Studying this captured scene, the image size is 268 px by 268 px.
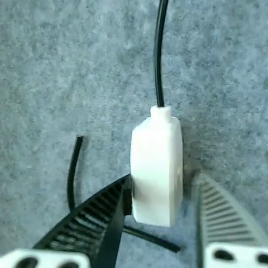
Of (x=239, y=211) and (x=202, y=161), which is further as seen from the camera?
(x=202, y=161)

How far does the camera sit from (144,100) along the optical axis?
0.152 metres

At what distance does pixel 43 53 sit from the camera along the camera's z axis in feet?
0.609

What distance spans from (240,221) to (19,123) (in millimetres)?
189

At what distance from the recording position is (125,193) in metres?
0.114

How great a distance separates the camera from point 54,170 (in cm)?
20.6

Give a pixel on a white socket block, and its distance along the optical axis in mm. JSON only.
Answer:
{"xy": [157, 167], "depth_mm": 115}

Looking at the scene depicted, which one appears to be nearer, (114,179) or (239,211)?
(239,211)

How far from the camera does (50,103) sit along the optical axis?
19.3 centimetres

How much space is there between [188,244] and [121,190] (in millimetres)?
74

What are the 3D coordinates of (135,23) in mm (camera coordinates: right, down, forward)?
(1, -63, 145)

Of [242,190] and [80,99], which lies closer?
[242,190]

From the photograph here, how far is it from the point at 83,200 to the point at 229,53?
145 mm

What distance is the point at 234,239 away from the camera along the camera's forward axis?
0.252 feet

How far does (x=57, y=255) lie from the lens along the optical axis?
2.90 inches

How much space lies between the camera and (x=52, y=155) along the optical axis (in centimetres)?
20.4

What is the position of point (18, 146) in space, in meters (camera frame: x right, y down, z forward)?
(-0.099, 0.011, 0.223)
